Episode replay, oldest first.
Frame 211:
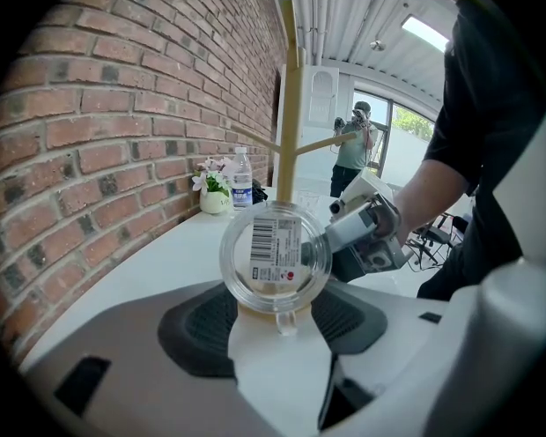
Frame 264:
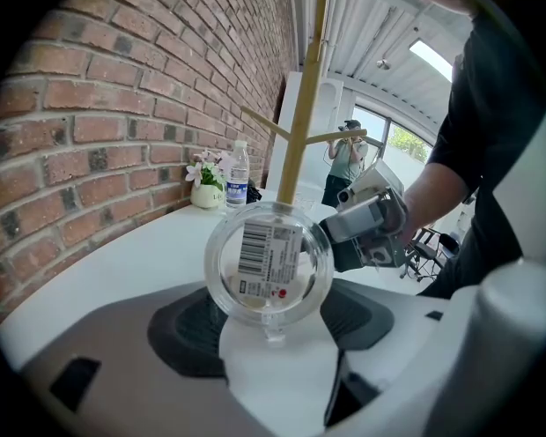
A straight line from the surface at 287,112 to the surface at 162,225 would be 137.6 centimetres long.
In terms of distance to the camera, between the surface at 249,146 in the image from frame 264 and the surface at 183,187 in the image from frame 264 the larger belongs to the surface at 249,146 in the image from frame 264.
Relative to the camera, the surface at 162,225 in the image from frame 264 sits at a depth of 28.7 centimetres.
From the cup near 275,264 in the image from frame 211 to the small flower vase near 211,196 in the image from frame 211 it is 42.3 centimetres.
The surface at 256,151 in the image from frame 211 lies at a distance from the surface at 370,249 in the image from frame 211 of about 101.2 centimetres.
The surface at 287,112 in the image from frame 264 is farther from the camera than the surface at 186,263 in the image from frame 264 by 86.1 centimetres.
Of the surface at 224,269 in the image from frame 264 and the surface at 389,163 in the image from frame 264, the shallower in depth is the surface at 224,269 in the image from frame 264.
